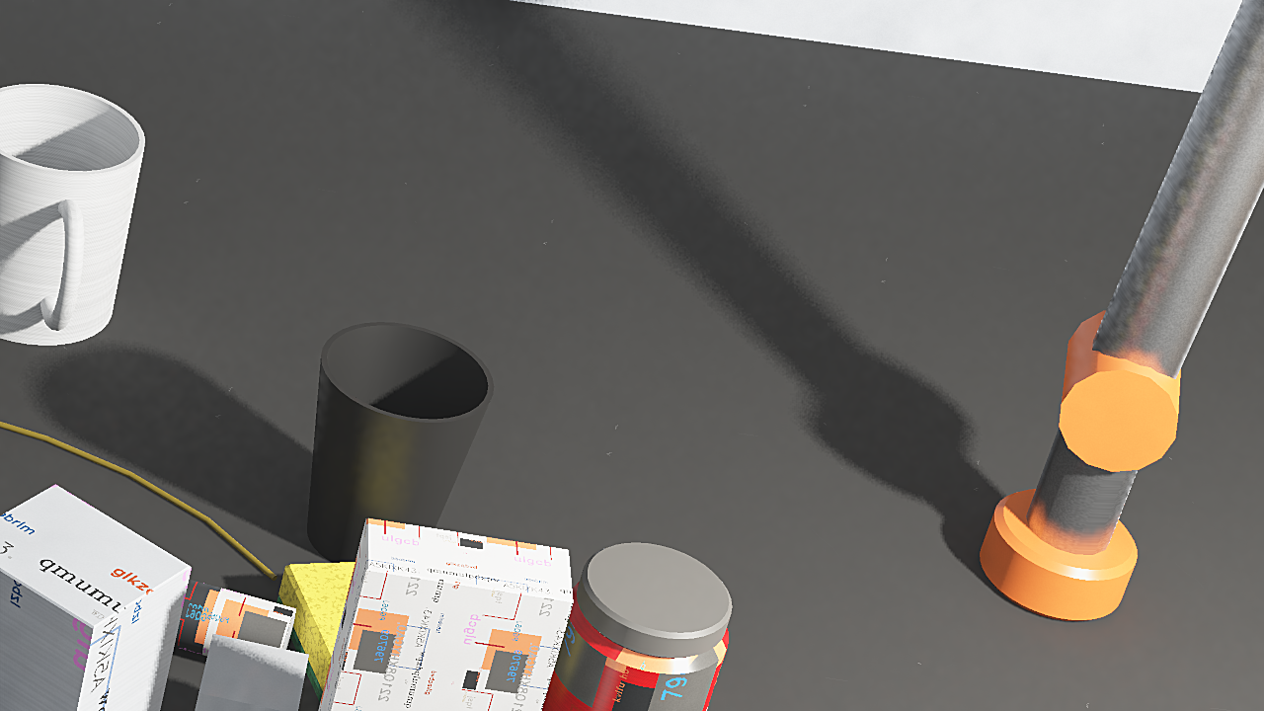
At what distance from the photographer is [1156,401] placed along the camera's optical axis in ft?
5.861

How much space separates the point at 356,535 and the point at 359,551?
234 mm

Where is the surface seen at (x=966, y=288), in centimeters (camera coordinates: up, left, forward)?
(4.1, -20.7, 214.2)

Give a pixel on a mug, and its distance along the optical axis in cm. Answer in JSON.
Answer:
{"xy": [62, 210], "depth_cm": 178.8}

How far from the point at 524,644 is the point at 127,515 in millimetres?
325

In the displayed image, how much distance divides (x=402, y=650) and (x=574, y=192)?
681 millimetres

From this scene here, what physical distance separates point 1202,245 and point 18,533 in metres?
0.625

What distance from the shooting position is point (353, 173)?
2.077 metres

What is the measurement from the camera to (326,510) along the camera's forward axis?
1.729 metres

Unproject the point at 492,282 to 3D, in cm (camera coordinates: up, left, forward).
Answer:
(4.2, 8.1, 201.0)

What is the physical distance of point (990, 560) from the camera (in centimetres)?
186.7

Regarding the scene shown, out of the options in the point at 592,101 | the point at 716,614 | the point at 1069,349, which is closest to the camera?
the point at 716,614

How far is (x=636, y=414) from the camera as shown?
75.93 inches

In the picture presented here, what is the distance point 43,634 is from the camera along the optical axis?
1.462 metres

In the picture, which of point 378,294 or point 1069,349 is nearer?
point 1069,349

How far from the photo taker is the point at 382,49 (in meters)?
2.219

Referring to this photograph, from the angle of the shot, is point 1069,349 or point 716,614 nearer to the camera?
point 716,614

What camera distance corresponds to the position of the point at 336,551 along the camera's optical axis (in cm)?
173.8
